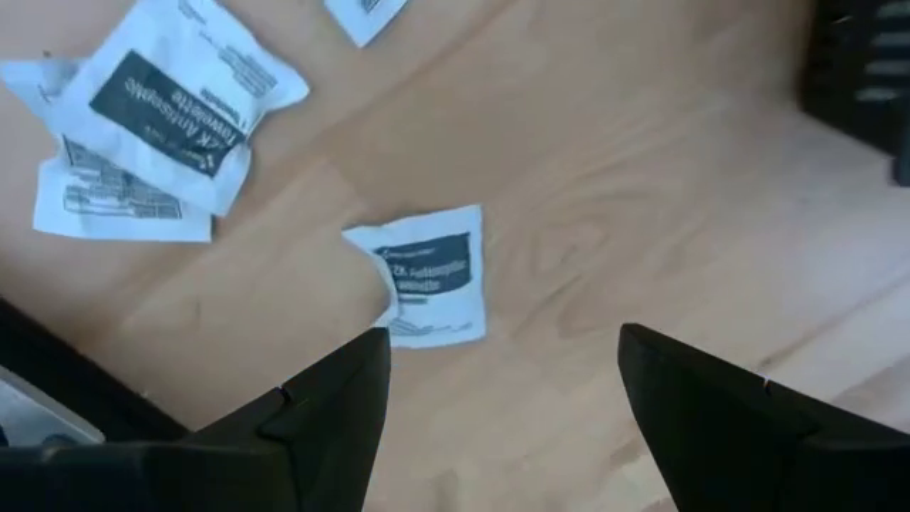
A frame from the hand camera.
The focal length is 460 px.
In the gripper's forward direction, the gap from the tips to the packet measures 6 cm.
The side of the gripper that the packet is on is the left.
